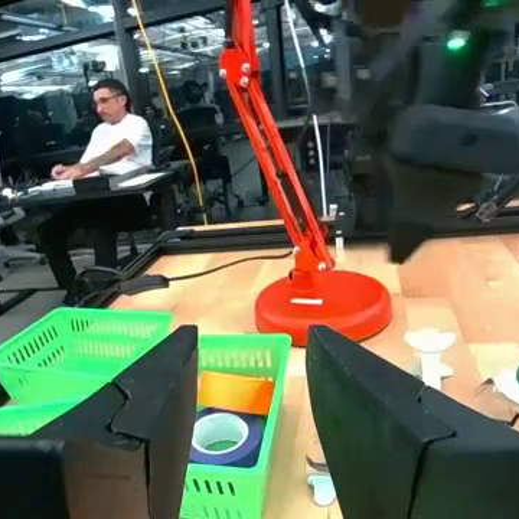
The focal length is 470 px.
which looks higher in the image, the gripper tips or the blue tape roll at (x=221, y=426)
the gripper tips
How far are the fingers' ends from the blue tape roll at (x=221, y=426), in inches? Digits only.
10.4
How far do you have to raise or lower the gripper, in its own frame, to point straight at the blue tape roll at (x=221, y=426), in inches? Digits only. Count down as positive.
7.1
